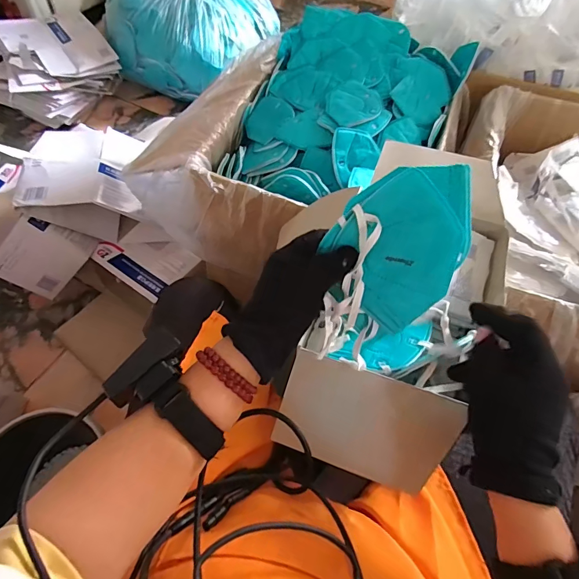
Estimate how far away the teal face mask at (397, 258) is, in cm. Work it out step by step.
Edges: (465, 165), (383, 334)
Real size ≈ 16.9 cm
Size in the image = √((465 - 383)² + (334 - 165)²) = 188 px
Focal length ≈ 400 px
Distance = focal length · real size / size in the image = 400 · 16.9 / 188 = 36.0 cm
